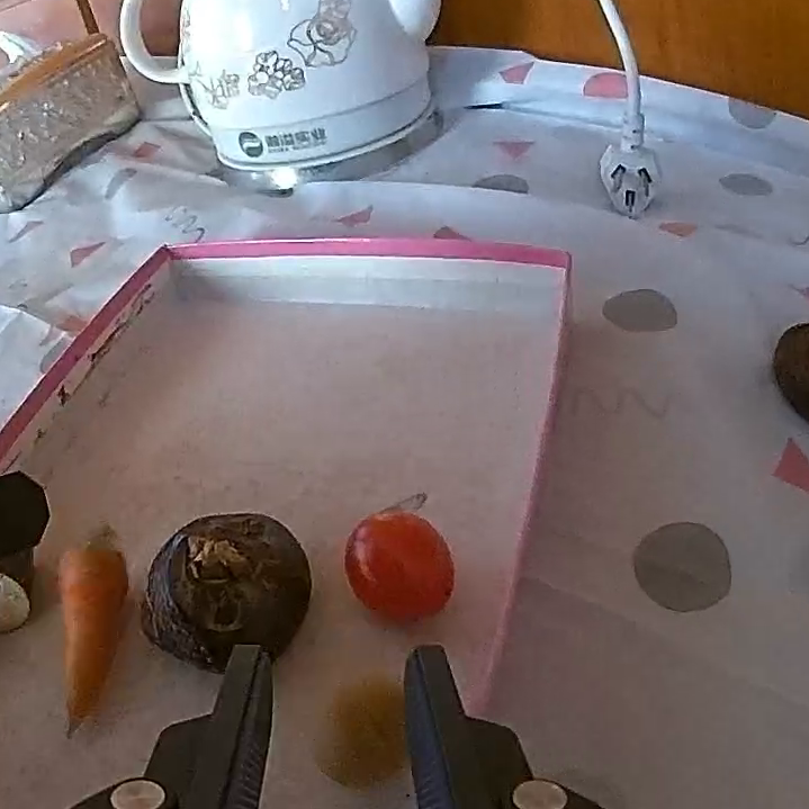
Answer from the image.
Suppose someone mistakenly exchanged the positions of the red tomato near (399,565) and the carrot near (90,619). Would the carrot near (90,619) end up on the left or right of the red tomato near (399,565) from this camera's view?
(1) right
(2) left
(1) right
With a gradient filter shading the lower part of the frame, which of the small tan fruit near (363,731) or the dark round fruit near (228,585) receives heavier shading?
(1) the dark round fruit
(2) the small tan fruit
(2) the small tan fruit
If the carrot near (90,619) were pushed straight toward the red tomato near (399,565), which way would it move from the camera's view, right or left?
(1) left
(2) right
(2) right
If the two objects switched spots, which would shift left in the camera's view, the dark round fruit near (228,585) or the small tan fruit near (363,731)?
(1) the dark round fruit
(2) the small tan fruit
(2) the small tan fruit
